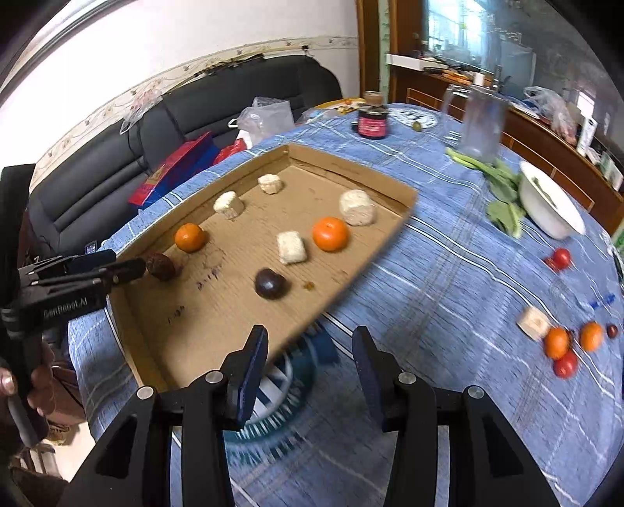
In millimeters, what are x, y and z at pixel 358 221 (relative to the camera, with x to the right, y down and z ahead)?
(52, -49, 242)

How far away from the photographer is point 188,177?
662 millimetres

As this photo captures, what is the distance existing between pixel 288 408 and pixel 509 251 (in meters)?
0.29

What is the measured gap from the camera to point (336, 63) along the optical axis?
3.523ft

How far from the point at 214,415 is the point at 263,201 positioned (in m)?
0.26

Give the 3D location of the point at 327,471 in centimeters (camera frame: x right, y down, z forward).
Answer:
(1.3, 14.0, 12.1)

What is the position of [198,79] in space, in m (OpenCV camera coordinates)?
(-0.541, -0.930, 0.809)

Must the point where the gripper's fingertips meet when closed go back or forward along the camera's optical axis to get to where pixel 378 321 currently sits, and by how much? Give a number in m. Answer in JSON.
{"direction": "forward", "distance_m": 0.058}

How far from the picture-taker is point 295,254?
0.682ft

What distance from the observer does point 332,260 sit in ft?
0.74

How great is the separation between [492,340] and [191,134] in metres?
1.18

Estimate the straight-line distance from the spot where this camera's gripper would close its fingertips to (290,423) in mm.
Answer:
76

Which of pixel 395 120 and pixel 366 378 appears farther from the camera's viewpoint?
pixel 395 120

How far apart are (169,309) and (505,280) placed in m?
0.35

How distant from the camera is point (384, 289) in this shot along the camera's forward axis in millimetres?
204

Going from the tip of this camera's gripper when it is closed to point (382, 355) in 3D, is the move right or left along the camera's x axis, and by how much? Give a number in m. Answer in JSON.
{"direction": "right", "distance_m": 0.028}

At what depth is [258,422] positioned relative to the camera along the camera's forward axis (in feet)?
0.47

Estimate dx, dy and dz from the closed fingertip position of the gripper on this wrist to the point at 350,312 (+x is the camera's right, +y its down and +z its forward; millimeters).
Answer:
(34, 0, 65)

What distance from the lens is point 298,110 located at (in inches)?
39.84

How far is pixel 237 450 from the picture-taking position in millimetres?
132

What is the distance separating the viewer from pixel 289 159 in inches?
12.99

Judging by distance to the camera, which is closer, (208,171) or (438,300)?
(438,300)

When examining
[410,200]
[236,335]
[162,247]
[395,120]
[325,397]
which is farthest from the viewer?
[395,120]

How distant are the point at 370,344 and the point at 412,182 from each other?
246 mm

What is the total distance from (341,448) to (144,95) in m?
1.33

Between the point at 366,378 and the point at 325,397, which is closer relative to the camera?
the point at 366,378

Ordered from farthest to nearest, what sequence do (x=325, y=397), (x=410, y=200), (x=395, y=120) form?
(x=395, y=120) → (x=410, y=200) → (x=325, y=397)
